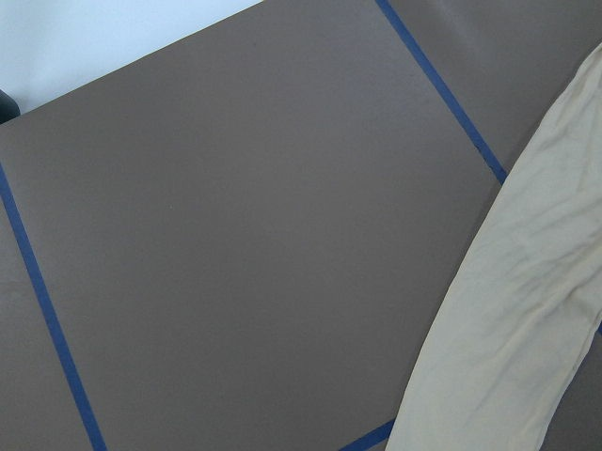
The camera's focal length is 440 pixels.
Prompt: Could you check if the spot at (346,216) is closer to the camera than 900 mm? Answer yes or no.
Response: yes

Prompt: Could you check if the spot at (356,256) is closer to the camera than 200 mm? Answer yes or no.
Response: no

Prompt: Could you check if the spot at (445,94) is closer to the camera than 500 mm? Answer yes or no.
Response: yes

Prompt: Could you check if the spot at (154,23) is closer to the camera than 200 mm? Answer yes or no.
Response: no

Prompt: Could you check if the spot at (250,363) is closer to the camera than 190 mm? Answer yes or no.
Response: no

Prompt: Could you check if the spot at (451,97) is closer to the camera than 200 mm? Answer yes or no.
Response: no

